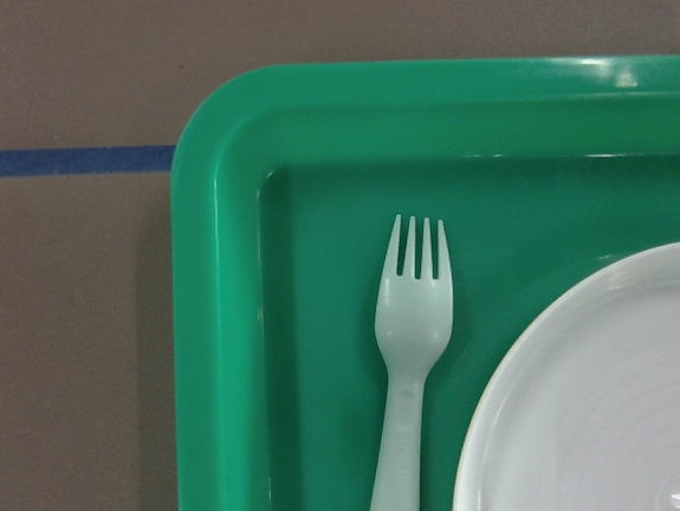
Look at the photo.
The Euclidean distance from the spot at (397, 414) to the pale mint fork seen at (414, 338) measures 1.0 in.
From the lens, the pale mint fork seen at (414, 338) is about 7.3 in away.
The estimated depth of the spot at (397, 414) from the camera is 7.3 in.
